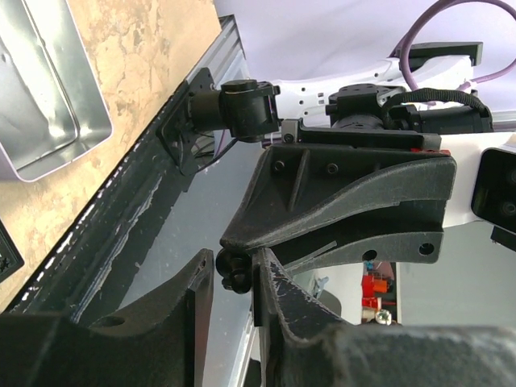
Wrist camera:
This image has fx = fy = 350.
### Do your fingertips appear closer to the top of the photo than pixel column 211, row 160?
No

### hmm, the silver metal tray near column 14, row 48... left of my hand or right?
Left

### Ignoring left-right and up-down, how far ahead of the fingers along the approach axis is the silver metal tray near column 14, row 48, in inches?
8.5 inches

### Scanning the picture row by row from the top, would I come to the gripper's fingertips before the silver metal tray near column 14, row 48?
No

